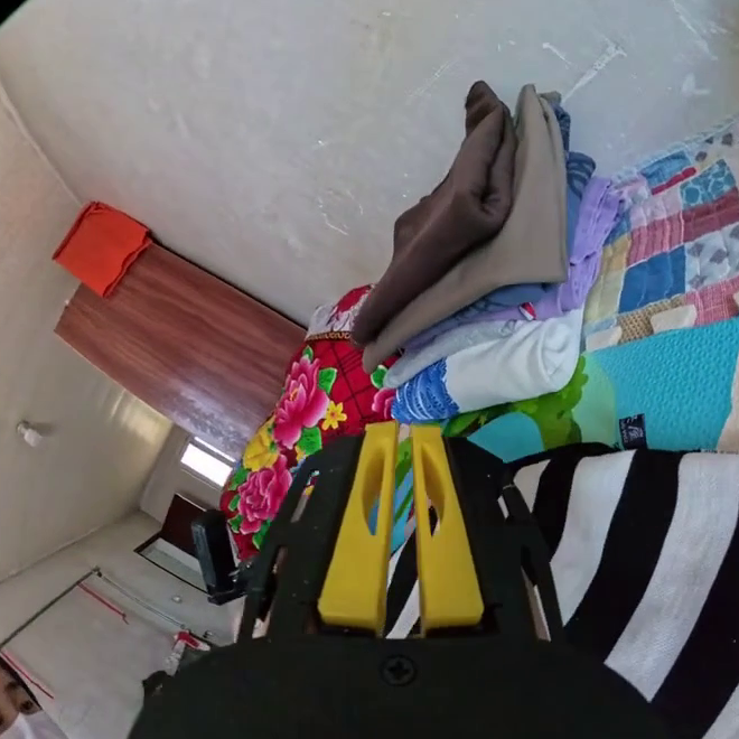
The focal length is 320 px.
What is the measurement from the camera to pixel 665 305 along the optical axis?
203mm

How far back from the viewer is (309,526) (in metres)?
0.072

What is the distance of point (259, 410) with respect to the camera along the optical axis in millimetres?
1484

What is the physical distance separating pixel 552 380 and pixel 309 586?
277 millimetres

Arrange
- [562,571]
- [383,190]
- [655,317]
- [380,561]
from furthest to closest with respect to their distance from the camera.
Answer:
[383,190] → [655,317] → [562,571] → [380,561]

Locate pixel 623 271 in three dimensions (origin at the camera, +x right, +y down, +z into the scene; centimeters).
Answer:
(28.7, -12.9, 28.9)

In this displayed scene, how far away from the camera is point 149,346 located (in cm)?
144.5

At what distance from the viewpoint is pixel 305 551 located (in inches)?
2.57

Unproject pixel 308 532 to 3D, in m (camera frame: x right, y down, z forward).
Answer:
(-0.016, 0.040, 0.070)

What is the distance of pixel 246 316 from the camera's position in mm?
1558

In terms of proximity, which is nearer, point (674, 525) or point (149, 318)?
point (674, 525)

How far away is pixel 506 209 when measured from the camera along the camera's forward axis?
0.251m

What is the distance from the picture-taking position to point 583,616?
11.0 cm

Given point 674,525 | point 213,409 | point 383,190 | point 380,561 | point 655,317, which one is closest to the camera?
point 380,561

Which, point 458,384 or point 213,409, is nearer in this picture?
point 458,384

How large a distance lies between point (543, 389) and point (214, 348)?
1554 millimetres

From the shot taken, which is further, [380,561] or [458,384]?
[458,384]

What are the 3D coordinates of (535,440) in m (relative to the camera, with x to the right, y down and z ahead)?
(0.161, 0.064, 0.273)

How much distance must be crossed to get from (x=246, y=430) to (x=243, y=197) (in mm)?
1019

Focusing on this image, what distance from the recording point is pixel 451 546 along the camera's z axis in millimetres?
65

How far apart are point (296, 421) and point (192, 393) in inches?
35.23

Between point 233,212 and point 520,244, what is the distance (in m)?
1.081

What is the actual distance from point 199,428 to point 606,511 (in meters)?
1.633
